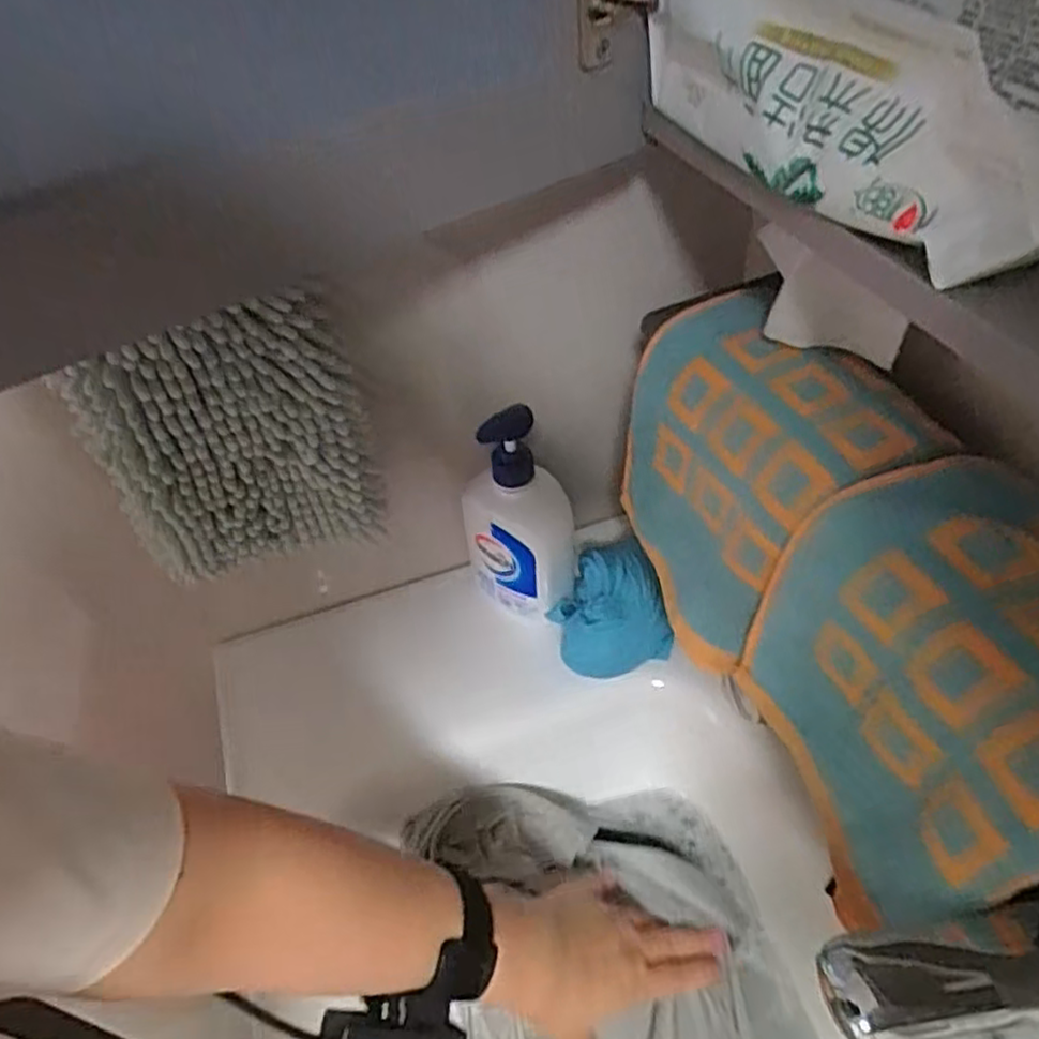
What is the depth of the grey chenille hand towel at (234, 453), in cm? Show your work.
Edge pixels: (86, 449), (346, 352)
Physical size ~ 17.4 cm
Size in pixels = sqrt((346 - 86)**2 + (449 - 352)**2) = 278 px
Focal length ~ 760 px
Depth = focal length * physical size / size in pixels = 760 * 17.4 / 278 = 47.6 cm
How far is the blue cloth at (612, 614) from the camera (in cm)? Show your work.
Edge pixels: (588, 547), (625, 674)
Physical size ~ 10.7 cm
Size in pixels = sqrt((625 - 588)**2 + (674 - 547)**2) = 132 px
Depth = focal length * physical size / size in pixels = 760 * 10.7 / 132 = 61.6 cm
